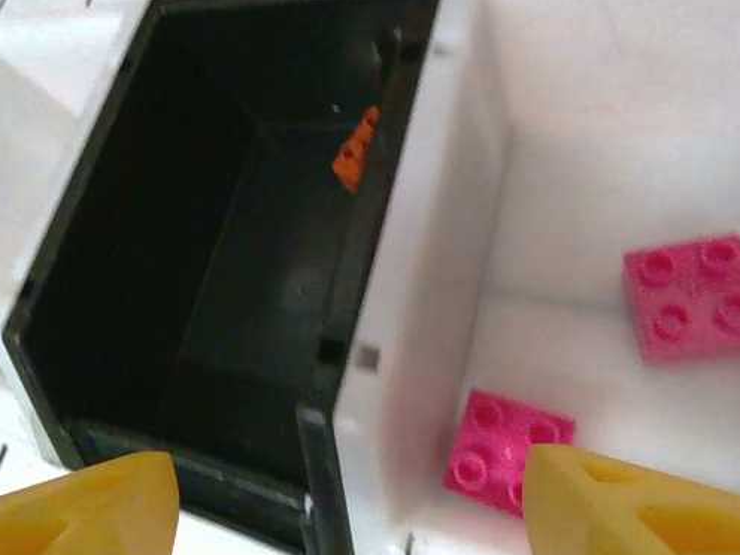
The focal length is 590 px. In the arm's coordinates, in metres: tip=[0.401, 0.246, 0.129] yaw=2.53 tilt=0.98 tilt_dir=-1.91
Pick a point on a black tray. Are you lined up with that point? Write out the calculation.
Black tray: pixel (231, 242)
Spot straight below the gripper: (456, 512)
Gap right in the image ≈ -0.095 m
Gap up in the image ≈ 0.116 m
Image right, in the arm's axes = (cos(yaw), sin(yaw)) = (cos(2.53), sin(2.53)) = (-0.819, 0.574)
Image up, in the arm's axes = (-sin(yaw), cos(yaw)) = (-0.574, -0.819)
Move = gap right · image right + gap up · image up = -0.095 · (-0.819, 0.574) + 0.116 · (-0.574, -0.819) = (0.011, -0.150) m
New position = tip + move = (0.401, 0.246) + (0.011, -0.150) = (0.412, 0.096) m
Distance to move = √(0.011² + (-0.150)²) = 0.150 m
Lined up (within 0.02 m)? 0.150 ≥ 0.02, so no
